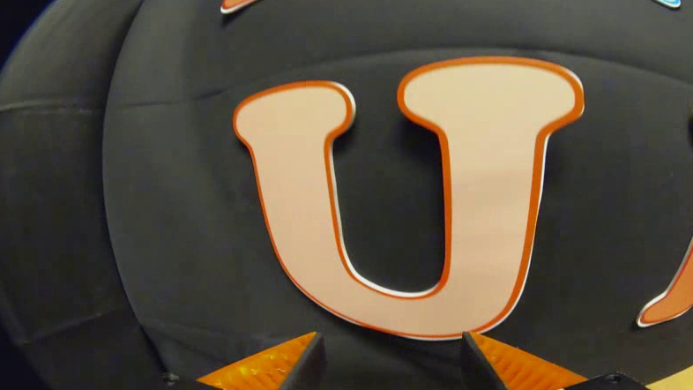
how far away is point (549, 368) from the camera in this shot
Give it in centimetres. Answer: 7.3
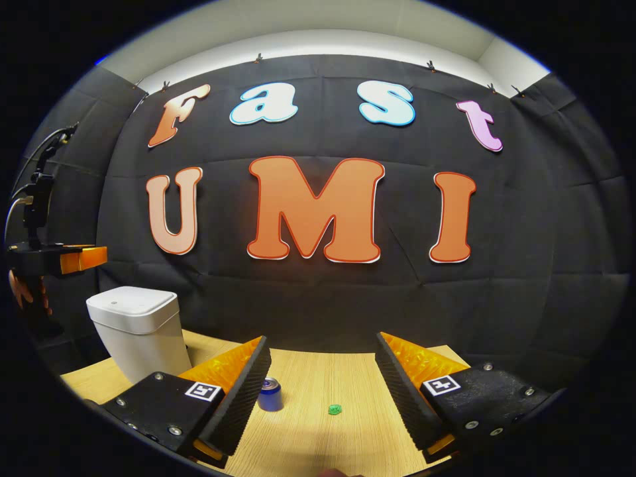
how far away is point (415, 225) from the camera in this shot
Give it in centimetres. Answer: 58.2
